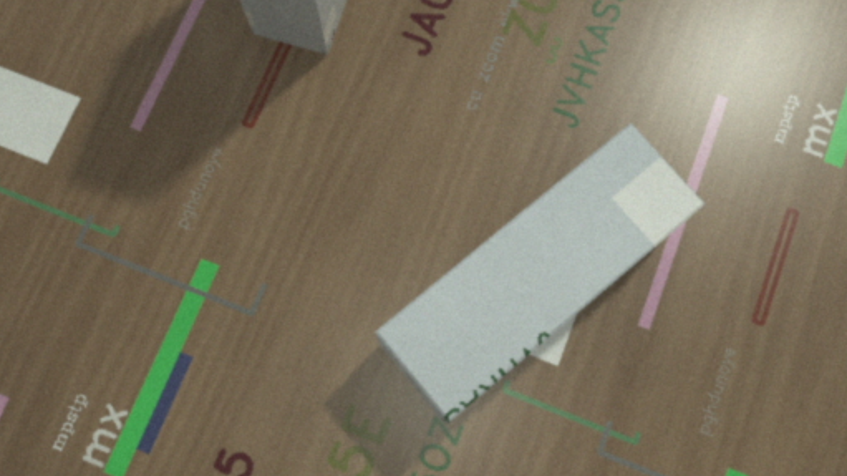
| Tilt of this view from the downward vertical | 13 deg |
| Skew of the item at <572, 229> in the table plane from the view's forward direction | 47 deg |
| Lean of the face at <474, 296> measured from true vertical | 90 deg |
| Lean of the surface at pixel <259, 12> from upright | 0 deg |
